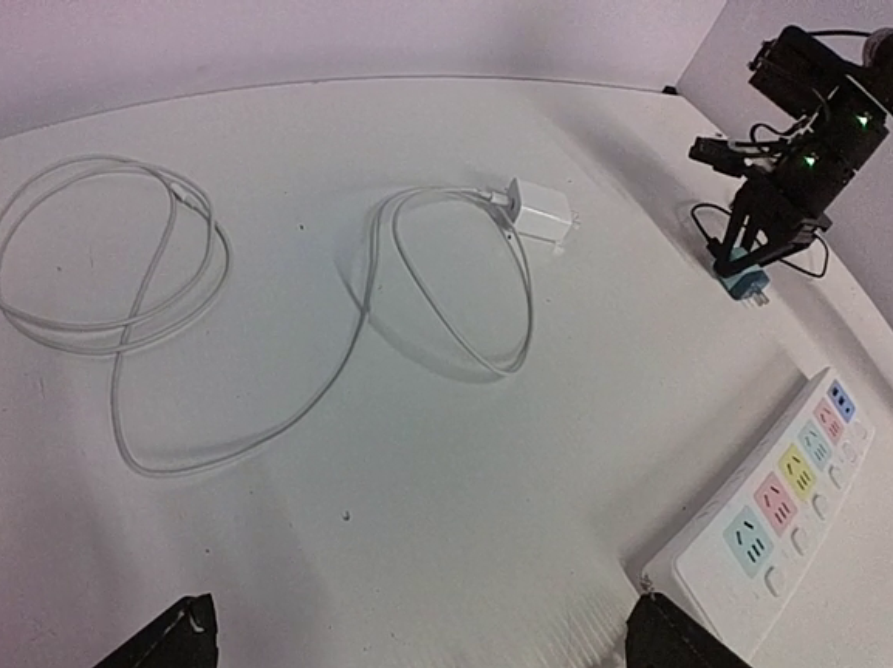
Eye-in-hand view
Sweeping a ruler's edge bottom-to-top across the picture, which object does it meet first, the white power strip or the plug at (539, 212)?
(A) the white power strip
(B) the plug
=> A
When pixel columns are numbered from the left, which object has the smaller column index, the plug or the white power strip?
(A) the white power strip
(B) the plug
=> B
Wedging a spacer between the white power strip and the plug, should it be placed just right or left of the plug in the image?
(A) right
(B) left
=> A
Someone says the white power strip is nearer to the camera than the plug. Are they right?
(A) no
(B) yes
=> B
